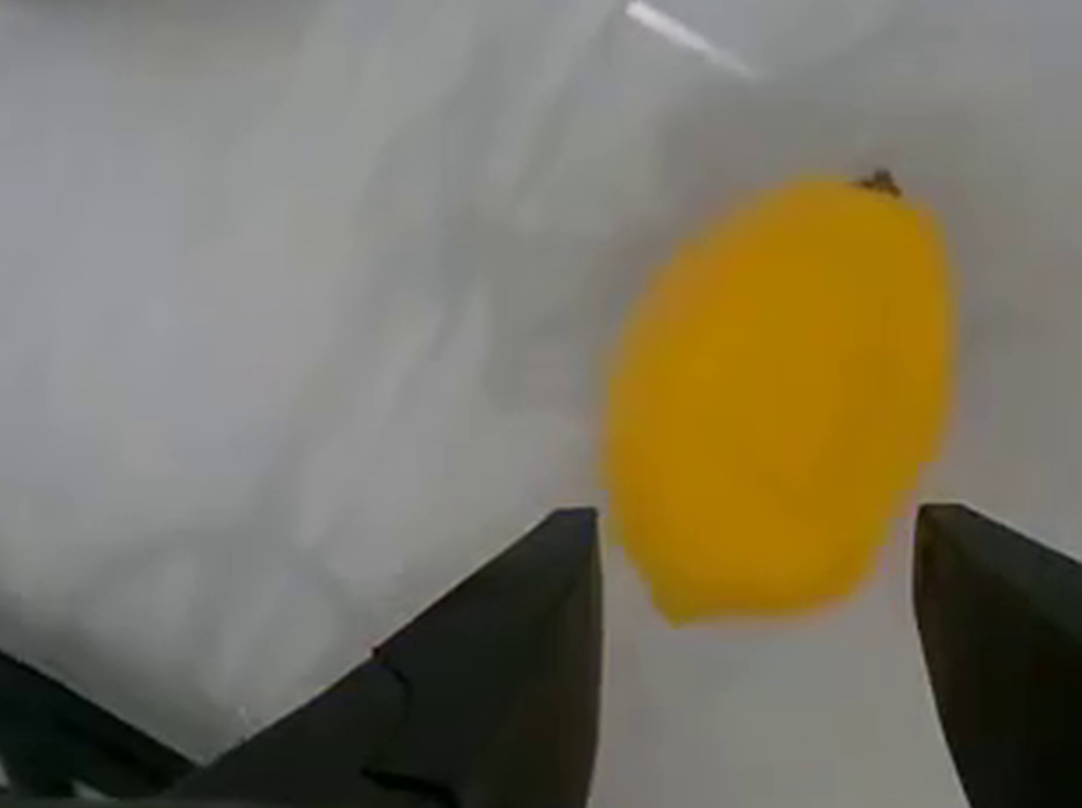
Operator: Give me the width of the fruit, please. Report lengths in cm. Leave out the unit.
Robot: 5.0
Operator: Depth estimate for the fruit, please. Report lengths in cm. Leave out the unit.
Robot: 16.0
